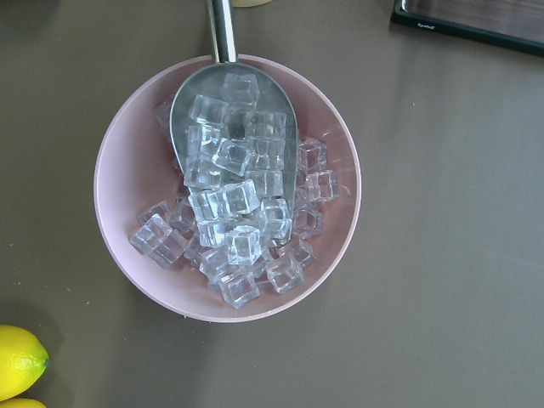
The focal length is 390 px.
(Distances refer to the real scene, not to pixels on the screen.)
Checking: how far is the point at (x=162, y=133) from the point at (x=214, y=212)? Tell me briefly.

Close to 94mm.

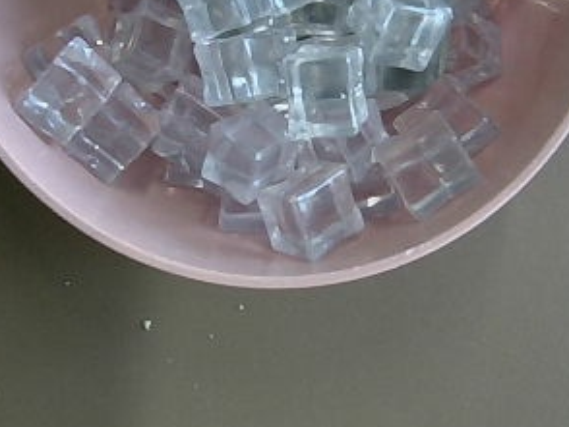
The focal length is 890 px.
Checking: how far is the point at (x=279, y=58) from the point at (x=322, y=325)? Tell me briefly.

Close to 127mm.

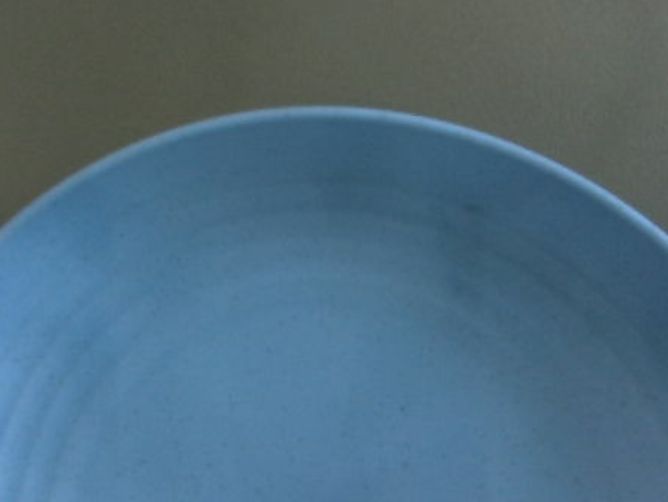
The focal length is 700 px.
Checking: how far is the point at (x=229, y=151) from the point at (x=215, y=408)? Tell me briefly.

Close to 66mm.

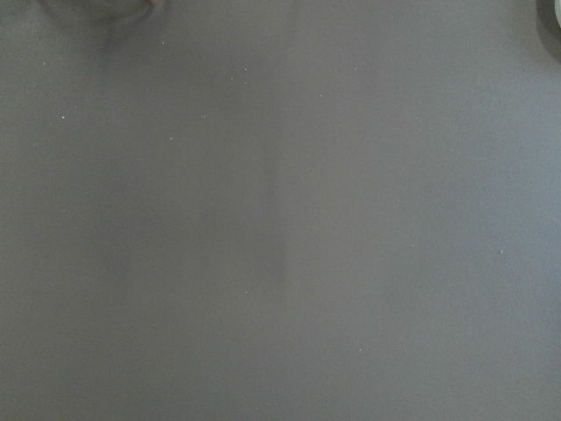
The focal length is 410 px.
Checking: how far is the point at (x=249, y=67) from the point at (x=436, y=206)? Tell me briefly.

Close to 139mm.

